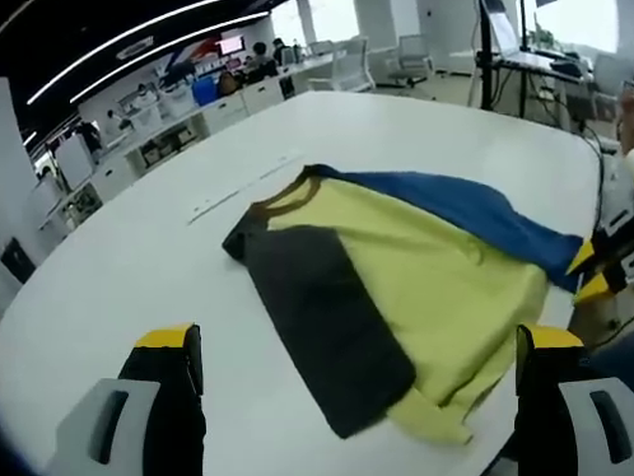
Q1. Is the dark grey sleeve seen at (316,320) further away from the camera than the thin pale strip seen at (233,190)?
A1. No

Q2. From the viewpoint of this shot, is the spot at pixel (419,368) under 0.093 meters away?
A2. No

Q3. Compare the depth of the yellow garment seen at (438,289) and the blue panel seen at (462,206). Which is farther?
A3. blue panel

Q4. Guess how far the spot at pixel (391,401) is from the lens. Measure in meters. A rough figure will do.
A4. 0.18

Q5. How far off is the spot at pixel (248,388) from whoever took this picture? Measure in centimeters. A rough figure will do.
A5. 23

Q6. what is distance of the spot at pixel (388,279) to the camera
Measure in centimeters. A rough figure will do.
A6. 28

